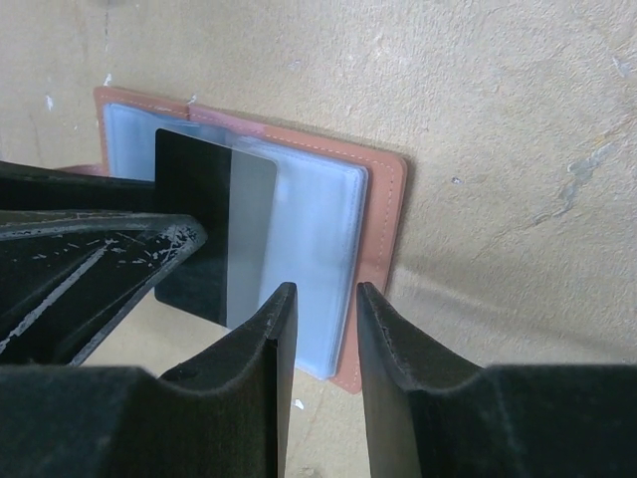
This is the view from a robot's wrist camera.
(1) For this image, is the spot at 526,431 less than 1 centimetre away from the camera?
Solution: nope
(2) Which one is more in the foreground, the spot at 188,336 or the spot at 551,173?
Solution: the spot at 551,173
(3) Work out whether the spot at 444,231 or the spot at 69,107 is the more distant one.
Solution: the spot at 69,107
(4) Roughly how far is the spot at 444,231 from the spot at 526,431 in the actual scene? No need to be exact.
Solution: about 12 centimetres
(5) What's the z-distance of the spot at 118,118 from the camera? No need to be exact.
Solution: about 21 centimetres
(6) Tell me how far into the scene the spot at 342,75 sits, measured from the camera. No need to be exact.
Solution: about 15 centimetres
